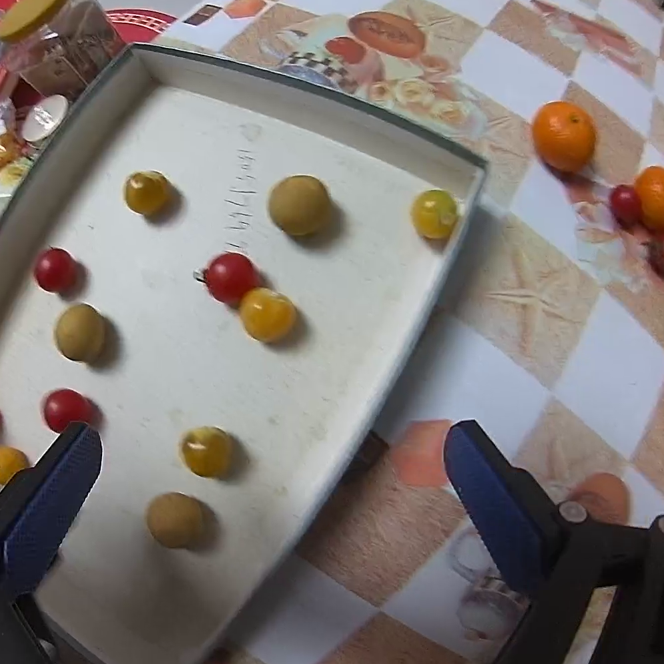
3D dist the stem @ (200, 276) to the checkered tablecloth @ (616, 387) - 21.6 cm.
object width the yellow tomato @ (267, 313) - 2.4 cm.
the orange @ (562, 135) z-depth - 15.3 cm.
